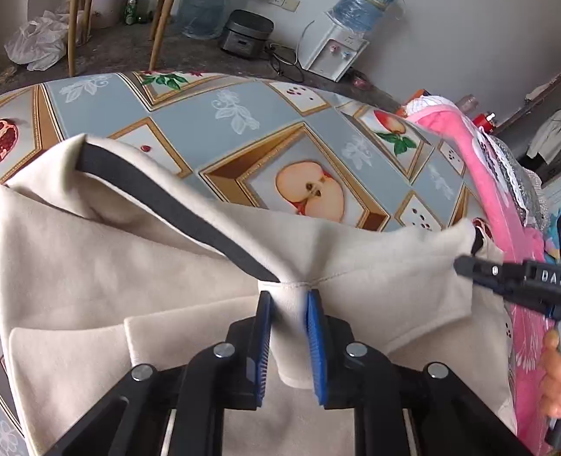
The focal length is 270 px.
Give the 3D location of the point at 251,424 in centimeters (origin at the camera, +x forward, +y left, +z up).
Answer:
(11.1, 1.6, -10.2)

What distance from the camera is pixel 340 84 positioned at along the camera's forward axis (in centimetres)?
147.0

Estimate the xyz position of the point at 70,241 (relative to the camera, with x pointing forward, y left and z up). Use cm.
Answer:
(10.6, 10.8, -0.6)

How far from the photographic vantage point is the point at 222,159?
0.650 ft

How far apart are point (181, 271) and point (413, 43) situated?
202.0 centimetres

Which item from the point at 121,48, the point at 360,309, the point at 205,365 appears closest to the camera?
the point at 205,365

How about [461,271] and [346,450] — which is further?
[461,271]

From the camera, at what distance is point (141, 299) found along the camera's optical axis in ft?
0.402

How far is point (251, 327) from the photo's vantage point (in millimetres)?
93

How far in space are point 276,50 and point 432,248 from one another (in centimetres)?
158.2

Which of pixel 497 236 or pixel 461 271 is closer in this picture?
pixel 461 271

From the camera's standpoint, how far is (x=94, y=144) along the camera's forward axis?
0.337 feet

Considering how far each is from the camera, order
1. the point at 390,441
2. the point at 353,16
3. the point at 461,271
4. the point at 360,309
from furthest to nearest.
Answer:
the point at 353,16 > the point at 461,271 > the point at 360,309 > the point at 390,441

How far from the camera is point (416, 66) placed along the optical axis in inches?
59.76

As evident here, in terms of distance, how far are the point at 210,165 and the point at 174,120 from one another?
5.5 cm

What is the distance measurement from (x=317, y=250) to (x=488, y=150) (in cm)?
75.7

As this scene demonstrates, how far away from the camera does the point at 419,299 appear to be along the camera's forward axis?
158mm

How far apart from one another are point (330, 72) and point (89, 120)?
5.154ft

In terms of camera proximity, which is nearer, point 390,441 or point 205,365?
point 390,441

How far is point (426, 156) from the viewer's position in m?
0.342

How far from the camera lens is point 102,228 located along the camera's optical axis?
12.2 centimetres

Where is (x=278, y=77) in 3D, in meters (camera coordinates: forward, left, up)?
(1.186, 0.014, 0.754)

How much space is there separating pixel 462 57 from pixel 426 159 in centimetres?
197.1
